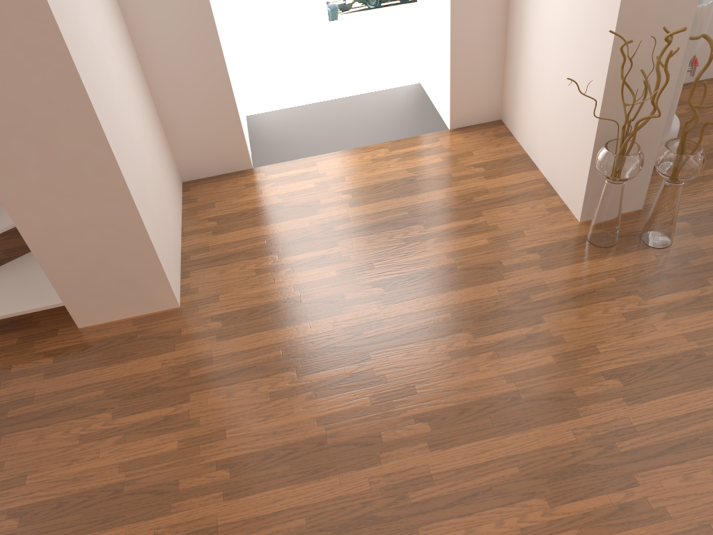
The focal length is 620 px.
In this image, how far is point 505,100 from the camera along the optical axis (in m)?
3.92

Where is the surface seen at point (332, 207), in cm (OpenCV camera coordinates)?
(-14, -35, 355)

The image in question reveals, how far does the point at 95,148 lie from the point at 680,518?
2526 millimetres

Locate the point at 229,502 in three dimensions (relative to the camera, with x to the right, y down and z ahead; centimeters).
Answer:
(-47, 87, 229)

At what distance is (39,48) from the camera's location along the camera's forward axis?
215cm

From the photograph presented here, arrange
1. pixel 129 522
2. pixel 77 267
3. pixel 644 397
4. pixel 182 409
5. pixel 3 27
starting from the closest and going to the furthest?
pixel 3 27, pixel 129 522, pixel 644 397, pixel 182 409, pixel 77 267

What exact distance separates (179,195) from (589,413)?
2568 mm

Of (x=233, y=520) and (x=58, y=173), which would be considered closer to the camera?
(x=233, y=520)

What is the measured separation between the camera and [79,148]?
7.95 feet

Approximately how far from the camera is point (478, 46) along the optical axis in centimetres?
368

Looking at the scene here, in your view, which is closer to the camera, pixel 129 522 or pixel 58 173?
pixel 129 522

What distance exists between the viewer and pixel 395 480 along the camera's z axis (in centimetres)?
229

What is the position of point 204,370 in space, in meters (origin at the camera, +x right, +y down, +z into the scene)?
(-0.68, 0.46, 2.76)

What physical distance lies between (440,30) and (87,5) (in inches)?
81.5

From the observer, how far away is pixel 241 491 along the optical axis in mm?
2322

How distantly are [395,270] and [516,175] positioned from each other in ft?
3.41

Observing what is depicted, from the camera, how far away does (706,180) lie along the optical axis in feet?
11.1

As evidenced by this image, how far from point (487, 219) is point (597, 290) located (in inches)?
28.1

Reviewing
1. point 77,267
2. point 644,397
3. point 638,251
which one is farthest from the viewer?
point 638,251

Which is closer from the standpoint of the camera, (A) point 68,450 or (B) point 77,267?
(A) point 68,450

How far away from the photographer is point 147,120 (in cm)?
323

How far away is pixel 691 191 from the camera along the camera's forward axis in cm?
332

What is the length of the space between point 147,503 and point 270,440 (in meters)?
0.51
